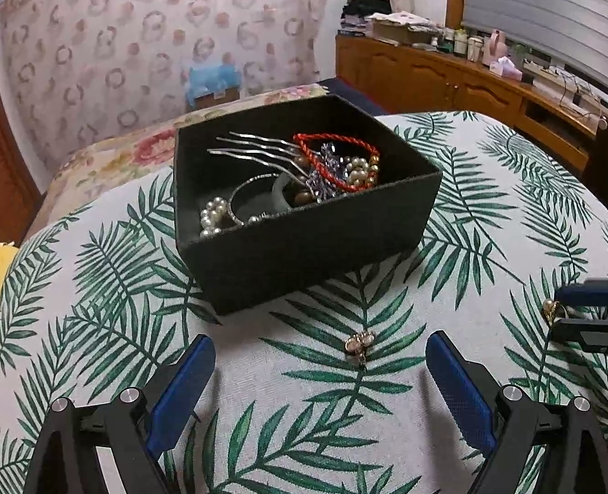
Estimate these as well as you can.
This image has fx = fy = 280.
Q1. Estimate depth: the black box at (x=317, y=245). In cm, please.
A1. 12.8 cm

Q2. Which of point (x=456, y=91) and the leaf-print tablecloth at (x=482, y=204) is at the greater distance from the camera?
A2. point (x=456, y=91)

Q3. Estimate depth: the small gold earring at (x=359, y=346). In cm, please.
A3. 11.8 cm

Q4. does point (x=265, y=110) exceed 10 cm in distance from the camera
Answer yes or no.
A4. yes

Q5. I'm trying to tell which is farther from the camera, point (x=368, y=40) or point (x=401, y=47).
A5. point (x=368, y=40)

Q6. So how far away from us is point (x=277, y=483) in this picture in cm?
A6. 8.6 cm

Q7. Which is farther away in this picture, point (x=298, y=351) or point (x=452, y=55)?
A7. point (x=452, y=55)

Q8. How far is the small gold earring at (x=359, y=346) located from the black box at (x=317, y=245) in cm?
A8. 4.9 cm

